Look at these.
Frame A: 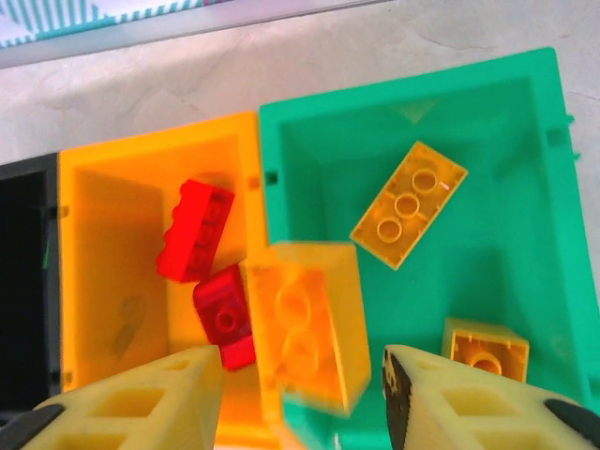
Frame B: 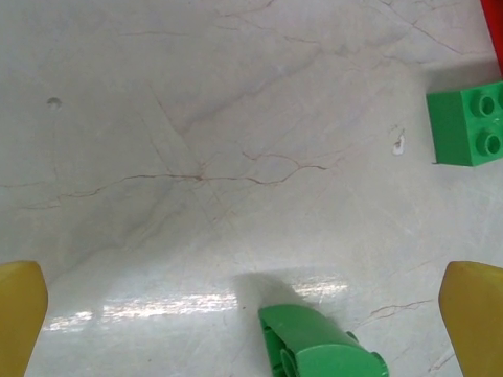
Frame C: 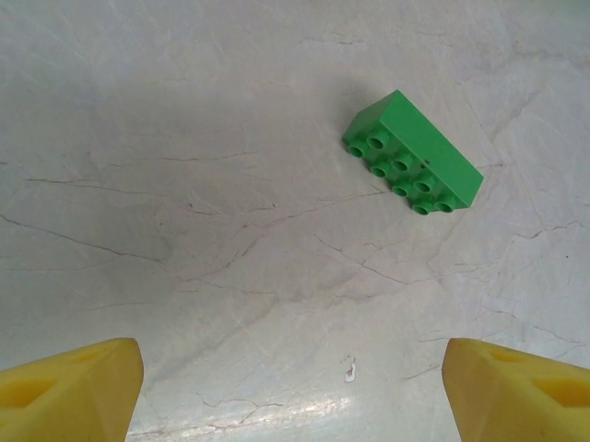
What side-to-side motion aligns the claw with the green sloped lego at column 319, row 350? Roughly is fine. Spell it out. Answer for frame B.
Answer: One inch to the right
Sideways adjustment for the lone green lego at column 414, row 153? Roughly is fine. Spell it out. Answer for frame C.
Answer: Two inches to the right
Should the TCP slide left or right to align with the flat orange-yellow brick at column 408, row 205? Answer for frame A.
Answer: Right
